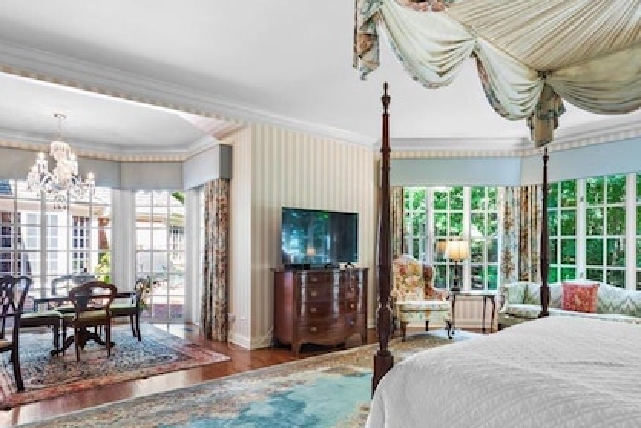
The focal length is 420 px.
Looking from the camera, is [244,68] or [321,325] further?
[321,325]

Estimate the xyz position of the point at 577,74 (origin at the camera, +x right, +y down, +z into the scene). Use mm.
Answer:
(1620, -870, 2601)

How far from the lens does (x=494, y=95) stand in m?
2.55

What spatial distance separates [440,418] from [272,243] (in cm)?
362

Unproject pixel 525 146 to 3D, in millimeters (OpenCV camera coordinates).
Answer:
(2879, -931, 5768)

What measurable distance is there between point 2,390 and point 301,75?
11.8 feet

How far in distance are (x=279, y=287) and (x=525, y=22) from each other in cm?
354

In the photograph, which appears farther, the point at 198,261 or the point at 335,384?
the point at 198,261

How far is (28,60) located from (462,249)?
15.9 ft

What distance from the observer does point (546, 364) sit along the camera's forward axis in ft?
5.20

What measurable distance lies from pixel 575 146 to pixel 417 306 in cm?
292

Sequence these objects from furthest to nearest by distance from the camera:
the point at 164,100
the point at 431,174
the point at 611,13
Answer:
the point at 431,174 > the point at 164,100 > the point at 611,13

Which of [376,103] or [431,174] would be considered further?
[431,174]

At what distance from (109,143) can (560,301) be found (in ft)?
21.5

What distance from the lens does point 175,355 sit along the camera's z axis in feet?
14.7

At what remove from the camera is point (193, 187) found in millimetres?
6547

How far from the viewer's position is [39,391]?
344 cm

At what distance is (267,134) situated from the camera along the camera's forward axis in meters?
5.10

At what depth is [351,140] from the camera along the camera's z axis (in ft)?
19.2

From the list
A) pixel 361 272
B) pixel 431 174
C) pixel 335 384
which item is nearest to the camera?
pixel 335 384

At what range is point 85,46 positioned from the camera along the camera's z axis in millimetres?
3480

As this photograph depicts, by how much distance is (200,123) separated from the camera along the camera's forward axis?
5316mm

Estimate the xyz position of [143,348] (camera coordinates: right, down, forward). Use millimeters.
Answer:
(-1967, 1530, 4781)
